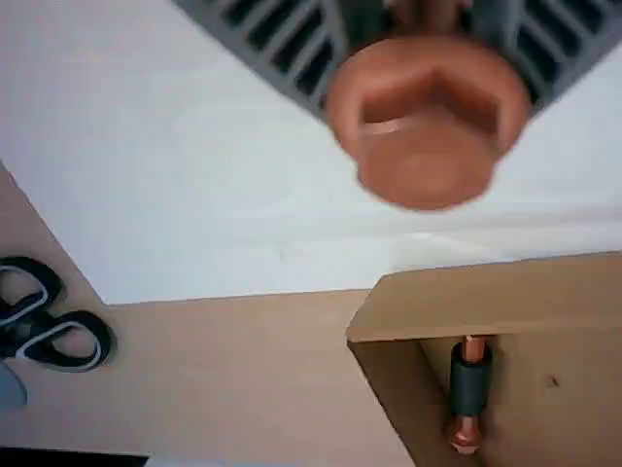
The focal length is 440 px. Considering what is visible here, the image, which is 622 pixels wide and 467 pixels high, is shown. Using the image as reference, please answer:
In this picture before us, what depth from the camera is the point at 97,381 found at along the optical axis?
254mm

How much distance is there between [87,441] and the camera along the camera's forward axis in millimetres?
267

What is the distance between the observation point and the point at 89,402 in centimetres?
25.8

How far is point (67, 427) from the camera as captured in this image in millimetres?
264

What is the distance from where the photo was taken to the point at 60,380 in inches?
10.07

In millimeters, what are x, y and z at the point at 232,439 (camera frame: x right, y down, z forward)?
(-46, 121, 259)

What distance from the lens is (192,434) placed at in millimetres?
260

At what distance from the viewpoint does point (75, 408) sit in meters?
0.259

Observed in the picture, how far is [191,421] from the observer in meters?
0.257
